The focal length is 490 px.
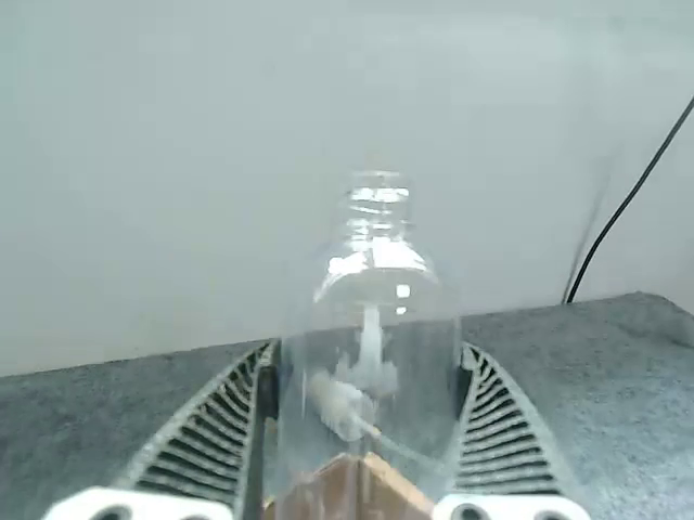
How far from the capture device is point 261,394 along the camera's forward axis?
0.357 feet

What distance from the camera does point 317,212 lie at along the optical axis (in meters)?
0.296

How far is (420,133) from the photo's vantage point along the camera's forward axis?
0.985 ft

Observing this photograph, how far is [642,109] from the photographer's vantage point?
0.349m

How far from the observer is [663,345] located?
332mm

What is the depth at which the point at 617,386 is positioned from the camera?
284 millimetres

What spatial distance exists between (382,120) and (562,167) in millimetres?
142

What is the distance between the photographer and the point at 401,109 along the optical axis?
29.1cm

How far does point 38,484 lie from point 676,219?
17.99 inches

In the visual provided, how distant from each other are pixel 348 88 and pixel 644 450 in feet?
0.785

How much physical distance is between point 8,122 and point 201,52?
3.75 inches

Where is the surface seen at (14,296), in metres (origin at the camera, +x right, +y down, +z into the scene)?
(-0.180, 0.019, 0.255)

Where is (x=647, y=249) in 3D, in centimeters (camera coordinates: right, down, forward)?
(23.7, -0.9, 40.3)

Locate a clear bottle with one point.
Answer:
(375, 313)

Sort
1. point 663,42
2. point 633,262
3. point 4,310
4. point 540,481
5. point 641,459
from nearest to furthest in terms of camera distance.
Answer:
1. point 540,481
2. point 641,459
3. point 4,310
4. point 663,42
5. point 633,262

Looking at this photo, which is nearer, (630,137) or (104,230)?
(104,230)

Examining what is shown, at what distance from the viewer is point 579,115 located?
334 millimetres

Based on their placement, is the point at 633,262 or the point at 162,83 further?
the point at 633,262
